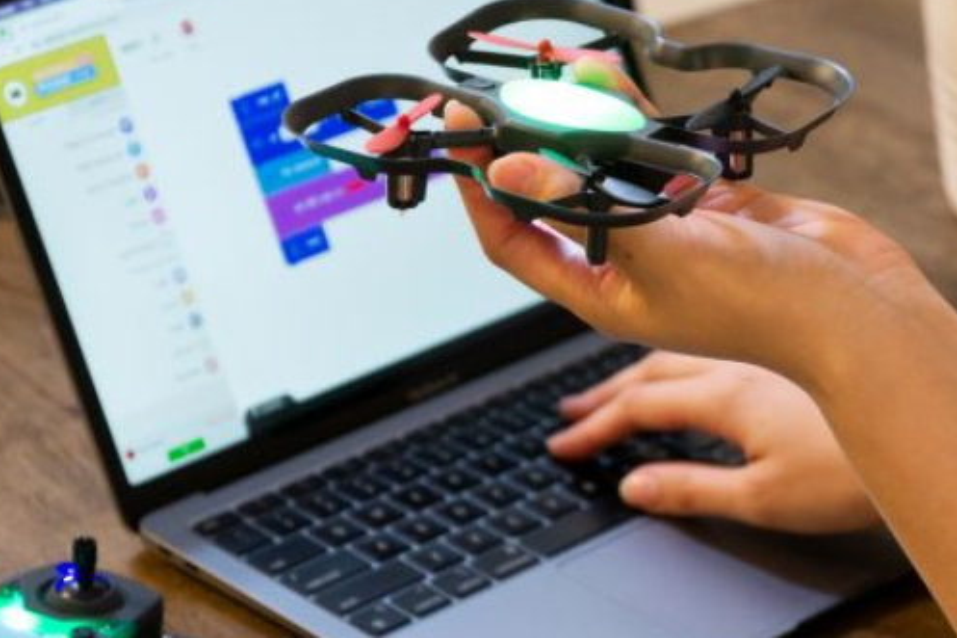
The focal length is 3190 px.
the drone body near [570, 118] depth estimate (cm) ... 96.5
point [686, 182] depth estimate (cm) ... 96.5
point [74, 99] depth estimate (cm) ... 117.1
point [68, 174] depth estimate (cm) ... 116.7
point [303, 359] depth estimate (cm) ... 122.6
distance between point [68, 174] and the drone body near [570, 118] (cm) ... 27.6
